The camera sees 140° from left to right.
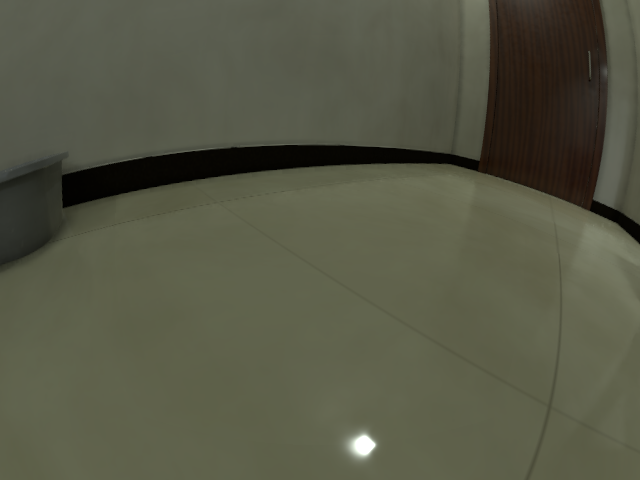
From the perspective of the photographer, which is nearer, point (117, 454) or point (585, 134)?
point (117, 454)

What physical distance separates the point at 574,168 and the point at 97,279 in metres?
2.300

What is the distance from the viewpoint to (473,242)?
0.415 m

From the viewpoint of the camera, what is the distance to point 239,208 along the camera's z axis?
1.610 ft

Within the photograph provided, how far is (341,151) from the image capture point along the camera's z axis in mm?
1081

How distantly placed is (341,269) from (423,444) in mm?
215

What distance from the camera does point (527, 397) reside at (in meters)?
0.134

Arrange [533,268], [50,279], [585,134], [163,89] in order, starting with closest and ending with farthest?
1. [50,279]
2. [533,268]
3. [163,89]
4. [585,134]

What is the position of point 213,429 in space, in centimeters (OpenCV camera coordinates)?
(-6.5, 11.5, 12.0)

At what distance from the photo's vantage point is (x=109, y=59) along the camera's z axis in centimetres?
40.5

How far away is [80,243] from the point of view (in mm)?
305

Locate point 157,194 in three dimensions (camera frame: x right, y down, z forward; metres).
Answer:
(-0.413, -0.116, 0.569)

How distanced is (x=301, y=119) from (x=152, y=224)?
69.4 cm

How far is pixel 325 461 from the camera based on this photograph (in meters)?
0.110

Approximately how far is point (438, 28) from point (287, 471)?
2120 mm

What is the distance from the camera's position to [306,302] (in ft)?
0.811

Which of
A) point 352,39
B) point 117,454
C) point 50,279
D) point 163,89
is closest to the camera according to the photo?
point 117,454

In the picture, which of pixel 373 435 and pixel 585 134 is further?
pixel 585 134

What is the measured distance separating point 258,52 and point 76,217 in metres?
0.714

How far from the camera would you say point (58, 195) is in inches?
13.69

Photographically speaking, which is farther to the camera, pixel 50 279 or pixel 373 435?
pixel 50 279

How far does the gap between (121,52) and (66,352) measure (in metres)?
0.725

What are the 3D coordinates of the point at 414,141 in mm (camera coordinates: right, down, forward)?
(584, -609, 1464)
